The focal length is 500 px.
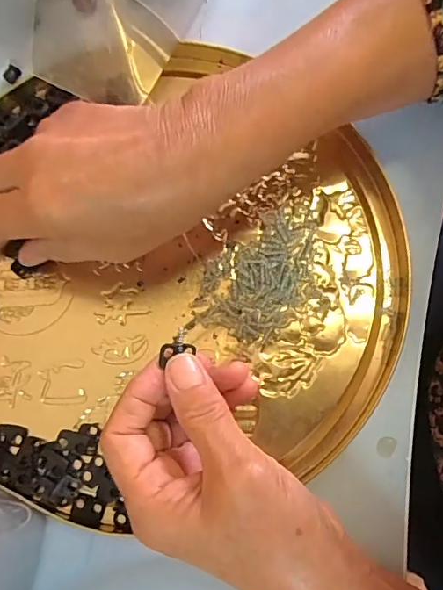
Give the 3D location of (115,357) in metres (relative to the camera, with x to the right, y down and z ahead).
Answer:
(-0.064, 0.039, 0.302)

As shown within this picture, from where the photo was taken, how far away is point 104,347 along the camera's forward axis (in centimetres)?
30.4

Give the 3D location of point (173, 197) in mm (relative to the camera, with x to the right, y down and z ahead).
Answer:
(-23, -46, 249)

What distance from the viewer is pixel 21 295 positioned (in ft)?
1.034

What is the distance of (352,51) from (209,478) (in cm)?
21.0

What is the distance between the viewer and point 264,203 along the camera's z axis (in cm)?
32.4

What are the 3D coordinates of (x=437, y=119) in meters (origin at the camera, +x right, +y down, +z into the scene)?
(0.138, -0.111, 0.325)

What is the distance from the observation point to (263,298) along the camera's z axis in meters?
0.304

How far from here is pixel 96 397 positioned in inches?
11.66

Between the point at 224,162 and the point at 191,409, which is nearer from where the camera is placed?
the point at 191,409

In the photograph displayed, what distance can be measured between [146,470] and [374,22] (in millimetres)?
235

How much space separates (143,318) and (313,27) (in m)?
0.180

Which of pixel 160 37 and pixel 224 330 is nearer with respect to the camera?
pixel 224 330

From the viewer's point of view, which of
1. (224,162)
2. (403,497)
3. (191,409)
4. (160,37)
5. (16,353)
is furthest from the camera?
(160,37)

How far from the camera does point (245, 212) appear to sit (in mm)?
323

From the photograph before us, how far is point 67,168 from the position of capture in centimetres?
23.9

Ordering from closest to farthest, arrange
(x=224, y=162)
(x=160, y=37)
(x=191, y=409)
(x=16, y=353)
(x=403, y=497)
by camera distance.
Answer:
(x=191, y=409) → (x=224, y=162) → (x=403, y=497) → (x=16, y=353) → (x=160, y=37)

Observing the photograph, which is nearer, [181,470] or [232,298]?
[181,470]

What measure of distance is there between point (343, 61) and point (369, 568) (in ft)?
0.786

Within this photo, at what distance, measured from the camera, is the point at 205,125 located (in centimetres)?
24.2

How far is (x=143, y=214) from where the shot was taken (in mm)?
249

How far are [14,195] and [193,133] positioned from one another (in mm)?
91

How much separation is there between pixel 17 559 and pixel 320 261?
24.4 centimetres
